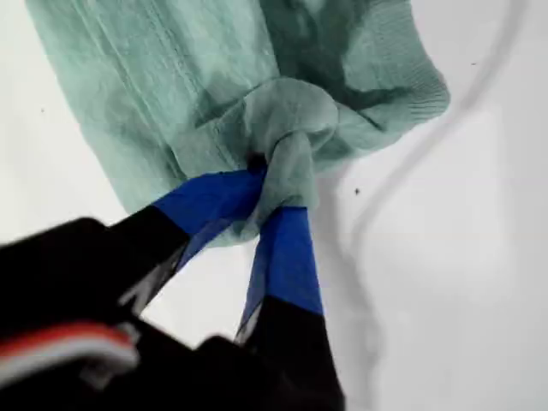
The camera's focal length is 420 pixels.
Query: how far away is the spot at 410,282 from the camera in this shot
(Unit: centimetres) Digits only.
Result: 21.4
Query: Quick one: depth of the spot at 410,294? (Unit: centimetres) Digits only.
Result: 21.9
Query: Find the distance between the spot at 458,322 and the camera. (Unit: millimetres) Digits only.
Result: 217
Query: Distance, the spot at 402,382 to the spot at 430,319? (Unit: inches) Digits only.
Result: 1.9
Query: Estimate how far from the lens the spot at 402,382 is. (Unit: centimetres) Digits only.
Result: 24.4
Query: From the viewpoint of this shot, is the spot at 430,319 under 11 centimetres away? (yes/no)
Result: No
